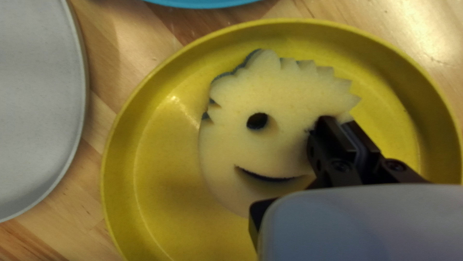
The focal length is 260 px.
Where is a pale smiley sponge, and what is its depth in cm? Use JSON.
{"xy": [272, 96], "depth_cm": 14.3}
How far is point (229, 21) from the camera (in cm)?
16.7
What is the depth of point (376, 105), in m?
0.18
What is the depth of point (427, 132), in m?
0.18
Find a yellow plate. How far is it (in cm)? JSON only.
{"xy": [171, 225], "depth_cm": 21.5}
